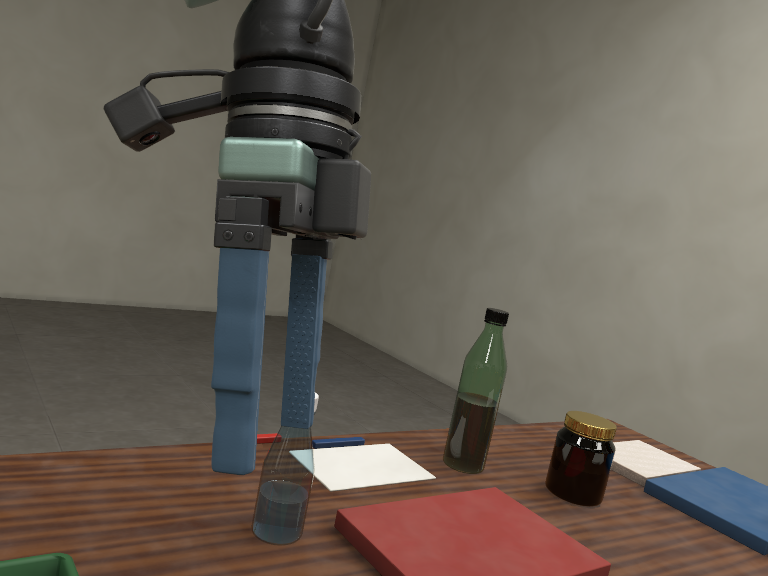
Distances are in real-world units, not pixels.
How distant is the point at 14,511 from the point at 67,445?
1.97m

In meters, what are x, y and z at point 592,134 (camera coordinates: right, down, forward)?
(1.173, -0.864, 3.586)

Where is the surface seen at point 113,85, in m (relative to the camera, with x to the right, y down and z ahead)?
(-1.867, -1.398, 4.399)

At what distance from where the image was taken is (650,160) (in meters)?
3.29

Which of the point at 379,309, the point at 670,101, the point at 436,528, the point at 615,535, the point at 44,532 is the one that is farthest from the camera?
the point at 379,309

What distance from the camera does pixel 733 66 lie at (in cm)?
298.4

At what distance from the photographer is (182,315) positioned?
15.843 ft

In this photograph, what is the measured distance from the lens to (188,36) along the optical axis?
4.61 meters

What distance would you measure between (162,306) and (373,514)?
4.53m

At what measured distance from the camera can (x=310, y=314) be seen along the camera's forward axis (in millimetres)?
366

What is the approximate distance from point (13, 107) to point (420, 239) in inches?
111.94

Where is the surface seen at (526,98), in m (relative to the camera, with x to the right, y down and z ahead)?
(0.896, -1.192, 4.008)

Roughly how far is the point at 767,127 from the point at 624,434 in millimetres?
2174

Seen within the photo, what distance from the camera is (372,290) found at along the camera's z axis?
5169 mm

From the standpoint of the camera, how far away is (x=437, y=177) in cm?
463.7

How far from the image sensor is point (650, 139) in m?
3.29

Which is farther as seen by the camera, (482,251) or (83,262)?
(83,262)

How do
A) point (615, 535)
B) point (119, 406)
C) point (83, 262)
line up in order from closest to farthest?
1. point (615, 535)
2. point (119, 406)
3. point (83, 262)

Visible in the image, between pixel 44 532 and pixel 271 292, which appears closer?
pixel 44 532

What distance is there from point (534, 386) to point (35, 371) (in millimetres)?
2666

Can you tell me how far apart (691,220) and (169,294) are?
3676 millimetres

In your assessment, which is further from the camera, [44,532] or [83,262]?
[83,262]

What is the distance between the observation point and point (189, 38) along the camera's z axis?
15.138ft
